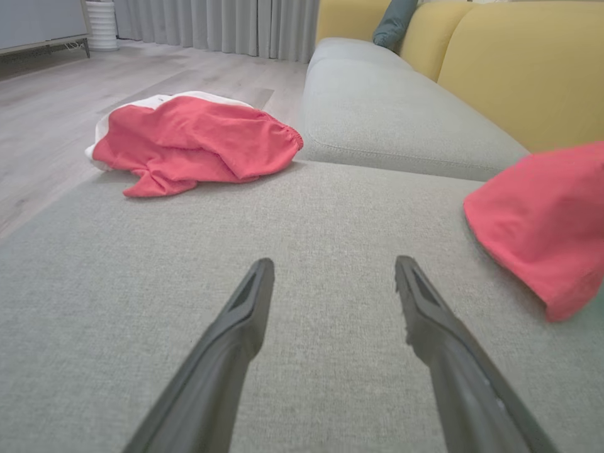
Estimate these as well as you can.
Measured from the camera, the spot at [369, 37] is 95 inches away.
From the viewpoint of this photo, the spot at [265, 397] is 7 inches away.
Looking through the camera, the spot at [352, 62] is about 51 inches away.
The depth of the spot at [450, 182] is 16 inches.
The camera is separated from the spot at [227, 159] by 13 inches.
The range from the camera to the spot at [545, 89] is 28 inches.
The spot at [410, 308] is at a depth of 3 inches.
